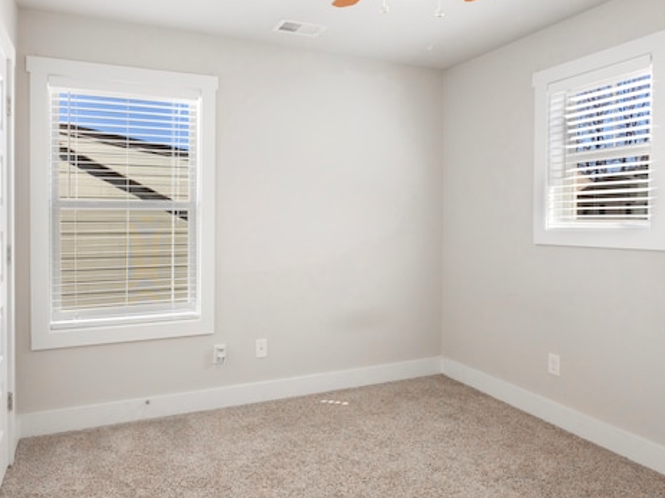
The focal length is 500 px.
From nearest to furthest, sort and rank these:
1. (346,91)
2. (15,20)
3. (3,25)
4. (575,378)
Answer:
(3,25)
(15,20)
(575,378)
(346,91)

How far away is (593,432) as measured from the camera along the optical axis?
306 centimetres

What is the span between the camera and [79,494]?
7.43ft

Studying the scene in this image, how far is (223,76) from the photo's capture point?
129 inches

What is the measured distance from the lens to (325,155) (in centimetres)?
368

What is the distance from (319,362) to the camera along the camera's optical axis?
3.76 m

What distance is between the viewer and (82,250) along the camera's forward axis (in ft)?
9.78

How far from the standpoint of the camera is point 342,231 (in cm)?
379

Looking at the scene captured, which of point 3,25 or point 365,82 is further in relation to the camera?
point 365,82

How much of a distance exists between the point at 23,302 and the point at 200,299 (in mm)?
1055

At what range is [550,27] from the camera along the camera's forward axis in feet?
10.6

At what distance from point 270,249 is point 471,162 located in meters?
1.70

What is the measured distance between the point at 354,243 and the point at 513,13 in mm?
1845

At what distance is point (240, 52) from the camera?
3.33 meters

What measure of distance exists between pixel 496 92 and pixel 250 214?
199cm

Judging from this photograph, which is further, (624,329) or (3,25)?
(624,329)

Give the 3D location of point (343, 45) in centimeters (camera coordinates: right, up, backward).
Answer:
(8, 146, -350)

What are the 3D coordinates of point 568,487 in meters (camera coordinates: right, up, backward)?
(1.12, -1.14, -2.55)

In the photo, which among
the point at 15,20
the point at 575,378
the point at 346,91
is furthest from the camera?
the point at 346,91

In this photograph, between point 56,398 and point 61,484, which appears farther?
point 56,398

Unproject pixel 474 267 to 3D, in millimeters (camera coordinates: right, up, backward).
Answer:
(1084, -137, -3940)

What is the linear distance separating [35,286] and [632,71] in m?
3.60

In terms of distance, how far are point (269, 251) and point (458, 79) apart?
2060 millimetres
